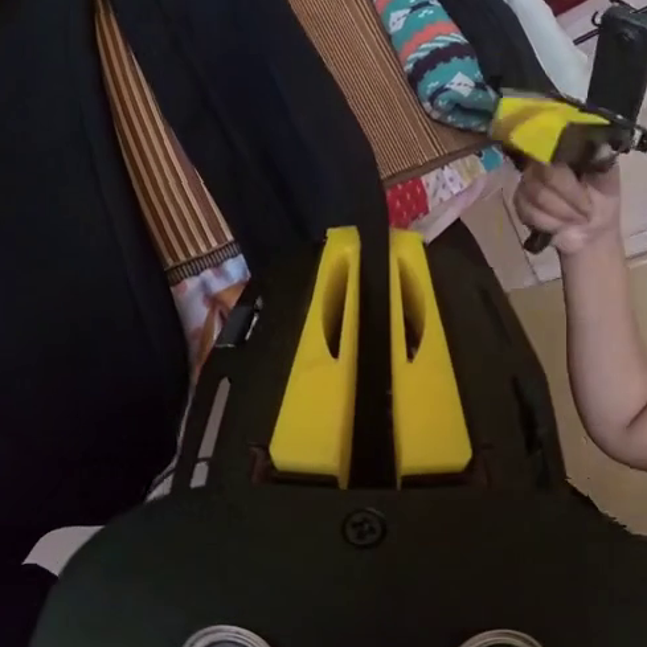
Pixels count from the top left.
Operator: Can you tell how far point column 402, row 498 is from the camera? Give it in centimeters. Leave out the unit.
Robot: 5.7
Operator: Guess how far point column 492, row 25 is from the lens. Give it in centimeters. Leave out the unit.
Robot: 38.3
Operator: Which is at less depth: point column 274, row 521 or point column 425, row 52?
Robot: point column 274, row 521
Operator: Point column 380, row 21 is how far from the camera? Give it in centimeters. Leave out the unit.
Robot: 44.2
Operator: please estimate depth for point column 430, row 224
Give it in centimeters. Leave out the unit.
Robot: 45.1
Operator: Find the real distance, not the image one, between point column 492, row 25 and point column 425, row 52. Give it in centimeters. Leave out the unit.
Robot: 11.7
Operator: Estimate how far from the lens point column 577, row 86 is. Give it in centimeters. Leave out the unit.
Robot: 50.2
